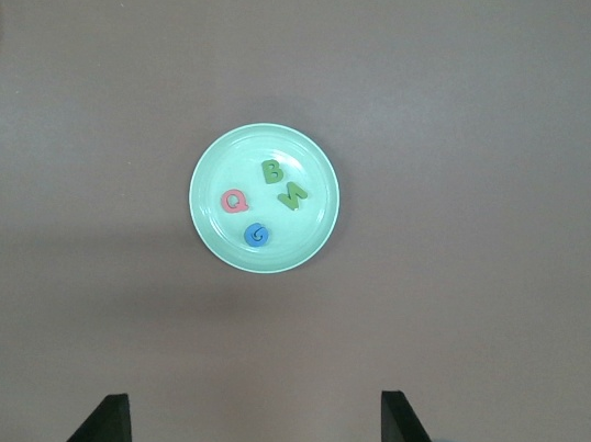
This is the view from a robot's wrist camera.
Prompt: how far forward must the claw go to be level with the green letter at x=297, y=193
[A] 25.7 in
[B] 16.7 in
Response: B

Prompt: How far does the green letter at x=297, y=193 sit to either side of the jaws?
[A] left by 1.3 in
[B] right by 1.3 in
Response: B

Prompt: For alignment with the green letter at x=297, y=193, how much vertical motion in the tool frame does the gripper need?
[A] down by 3.2 in
[B] up by 3.2 in
Response: B

